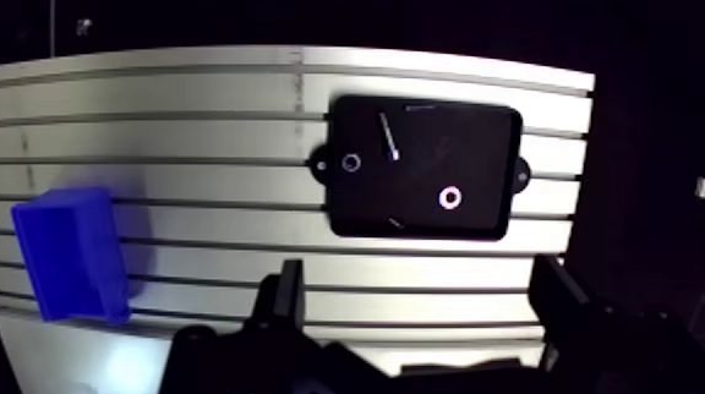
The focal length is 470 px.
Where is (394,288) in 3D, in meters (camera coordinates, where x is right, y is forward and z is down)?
(0.050, 0.548, 0.108)

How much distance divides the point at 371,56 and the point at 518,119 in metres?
0.167

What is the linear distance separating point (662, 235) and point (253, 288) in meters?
1.766

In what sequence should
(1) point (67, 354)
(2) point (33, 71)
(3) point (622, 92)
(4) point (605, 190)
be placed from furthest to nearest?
1. (4) point (605, 190)
2. (3) point (622, 92)
3. (1) point (67, 354)
4. (2) point (33, 71)

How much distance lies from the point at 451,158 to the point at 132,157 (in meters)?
0.354

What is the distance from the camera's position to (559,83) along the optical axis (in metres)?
0.478

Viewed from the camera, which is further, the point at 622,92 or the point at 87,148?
the point at 622,92

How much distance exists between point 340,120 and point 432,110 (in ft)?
0.314

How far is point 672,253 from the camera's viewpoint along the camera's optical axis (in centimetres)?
165.0

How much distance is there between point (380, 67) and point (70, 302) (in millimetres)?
473

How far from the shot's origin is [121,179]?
49.4cm

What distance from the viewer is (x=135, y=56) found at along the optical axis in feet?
1.484

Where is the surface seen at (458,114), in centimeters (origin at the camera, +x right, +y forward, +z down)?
(11.1, 48.2, -8.7)

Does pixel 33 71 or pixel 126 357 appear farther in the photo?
pixel 126 357

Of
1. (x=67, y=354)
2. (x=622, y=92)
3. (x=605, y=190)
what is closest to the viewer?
(x=67, y=354)

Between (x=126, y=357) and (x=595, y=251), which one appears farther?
(x=595, y=251)

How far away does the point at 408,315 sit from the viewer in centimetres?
56.0

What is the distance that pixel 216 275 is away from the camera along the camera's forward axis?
0.534m

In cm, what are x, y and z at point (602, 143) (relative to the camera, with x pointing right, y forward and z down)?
(88.9, 149.3, -19.5)

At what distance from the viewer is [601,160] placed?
1.514 m

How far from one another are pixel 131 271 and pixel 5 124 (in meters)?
0.255

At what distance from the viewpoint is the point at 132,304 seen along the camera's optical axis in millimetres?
543

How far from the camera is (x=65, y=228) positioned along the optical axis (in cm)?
50.2
